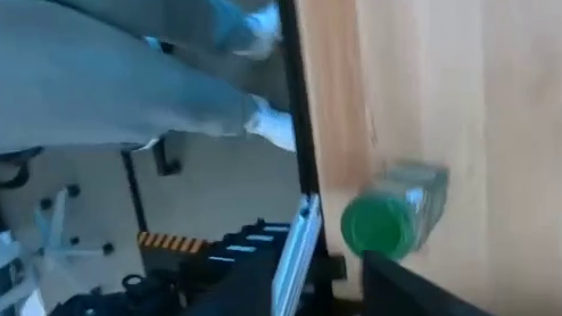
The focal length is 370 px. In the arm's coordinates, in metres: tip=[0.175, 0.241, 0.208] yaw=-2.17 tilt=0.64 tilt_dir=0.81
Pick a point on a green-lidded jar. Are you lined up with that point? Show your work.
Green-lidded jar: at (389, 217)
Spot straight below the gripper: (468, 166)
Error right in the picture ≈ -0.021 m
Error up in the picture ≈ -0.018 m
Picture right, in the arm's axes = (cos(yaw), sin(yaw)) = (cos(-2.17), sin(-2.17)) = (-0.564, -0.826)
Picture up, in the arm's axes = (-sin(yaw), cos(yaw)) = (0.826, -0.564)
Move = error right * picture right + error up * picture up = -0.021 * (-0.564, -0.826) + (-0.018) * (0.826, -0.564) = (-0.003, 0.027) m
Target = tip + move = (0.175, 0.241) + (-0.003, 0.027) = (0.172, 0.268) m
Length of the move = sqrt((-0.003)^2 + 0.027^2) = 0.027 m
Lined up (within 0.02 m)? 0.027 >= 0.02, so no
